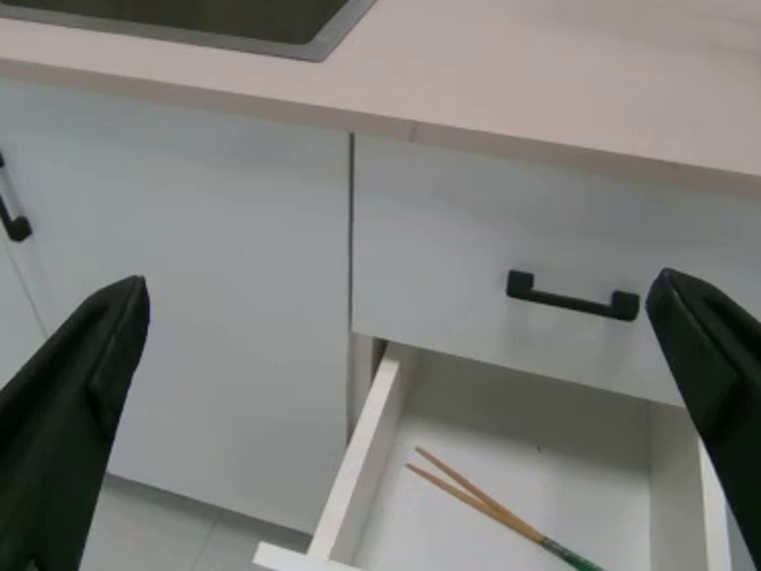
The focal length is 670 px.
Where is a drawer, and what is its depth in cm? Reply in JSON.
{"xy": [585, 456], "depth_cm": 75.2}
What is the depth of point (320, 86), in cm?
49.6
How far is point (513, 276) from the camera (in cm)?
53.5
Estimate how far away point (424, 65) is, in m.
0.525
